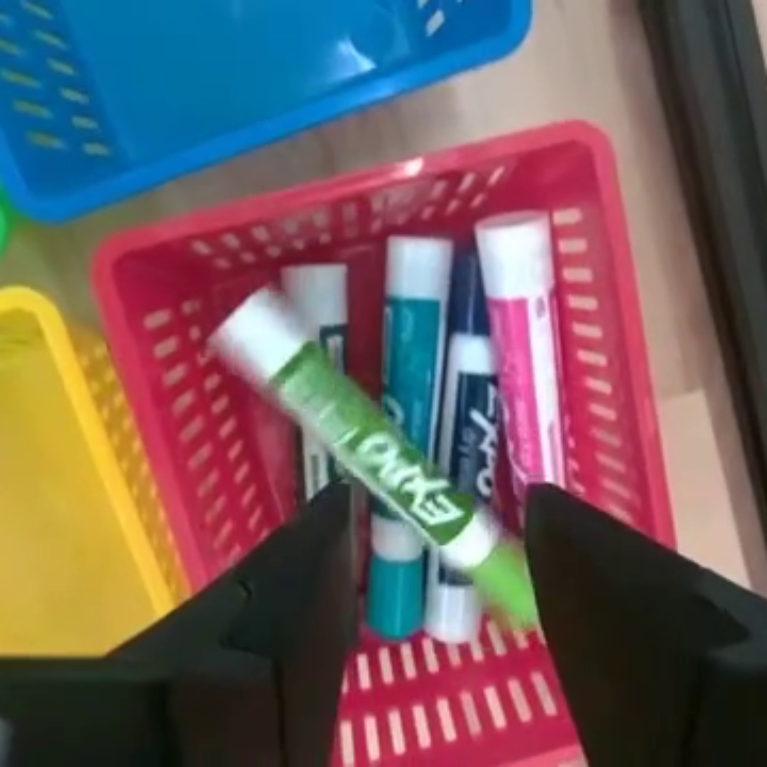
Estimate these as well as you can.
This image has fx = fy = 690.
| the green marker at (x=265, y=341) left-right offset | 0.04 m left |
